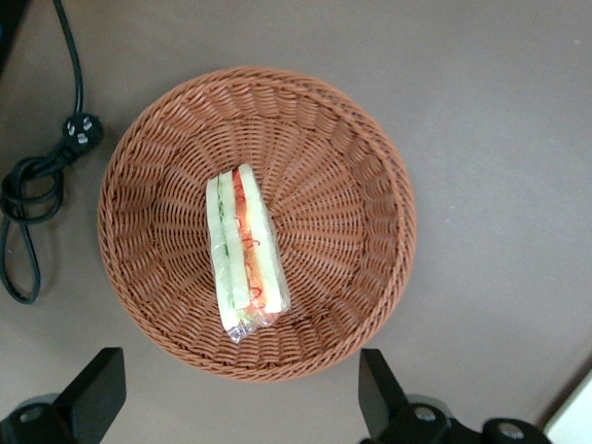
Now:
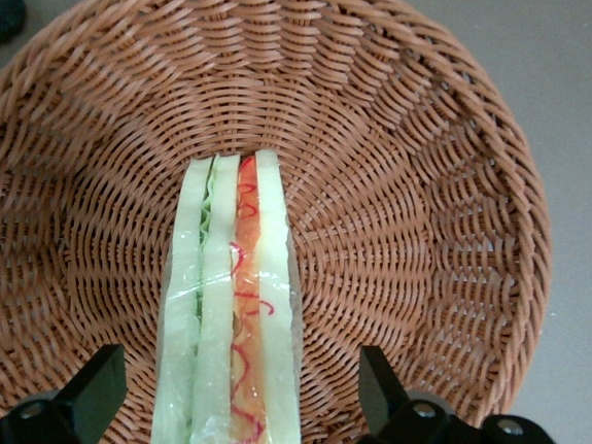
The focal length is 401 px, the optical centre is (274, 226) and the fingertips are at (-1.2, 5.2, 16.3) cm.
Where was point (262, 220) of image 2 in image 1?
[247, 202]
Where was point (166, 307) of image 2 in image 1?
[211, 254]
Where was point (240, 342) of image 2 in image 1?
[247, 261]
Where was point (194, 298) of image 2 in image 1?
[223, 247]
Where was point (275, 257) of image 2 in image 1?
[256, 218]
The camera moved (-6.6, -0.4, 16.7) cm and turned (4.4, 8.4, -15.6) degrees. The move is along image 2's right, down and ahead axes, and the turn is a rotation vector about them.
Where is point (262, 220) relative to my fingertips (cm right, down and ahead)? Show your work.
Same point in image 1: (247, 202)
Lens distortion: small
Without the rotation = (247, 202) rotated by (-4.4, -8.4, 15.6) degrees = (191, 218)
Parallax in x = 191 - 262 = -71 px
Pixels from centre = 191 - 274 = -83 px
Depth = (focal length · move right - pixels from centre · move ahead) / parallax = (401 · (-6.6) - (-83) · 16.7) / (-71) = (-2646.6 - (-1386.1)) / (-71) = -1260.5 / (-71) = 17.8 cm
Right of the camera = (x - centre x) · depth / focal length = (262 - 274) · 17.8 / 401 = -0.5 cm
Down from the camera = (y - centre y) · depth / focal length = (220 - 226) · 17.8 / 401 = -0.3 cm
From the fingertips = (right, down, depth) - fingertips = (-0.5, -0.3, 17.8) - (-1.2, 5.2, 16.3) = (0.7, -5.5, 1.5) cm
Would the fingertips close on that exact spot? no
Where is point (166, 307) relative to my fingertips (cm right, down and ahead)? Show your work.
Same point in image 1: (211, 254)
Lens distortion: small
Without the rotation = (211, 254) rotated by (-4.4, -8.4, 15.6) degrees = (139, 259)
Parallax in y = 259 - 307 = -48 px
Pixels from centre = 259 - 226 = 33 px
Depth = (focal length · move down - pixels from centre · move ahead) / parallax = (401 · (-0.4) - 33 · 16.7) / (-48) = (-160.4 - 551.1) / (-48) = -711.5 / (-48) = 14.8 cm
Right of the camera = (x - centre x) · depth / focal length = (166 - 274) · 14.8 / 401 = -4.0 cm
Down from the camera = (y - centre y) · depth / focal length = (307 - 226) · 14.8 / 401 = 3.0 cm
From the fingertips = (right, down, depth) - fingertips = (-4.0, 3.0, 14.8) - (-1.2, 5.2, 16.3) = (-2.8, -2.2, -1.5) cm
Would the fingertips close on that exact spot? no
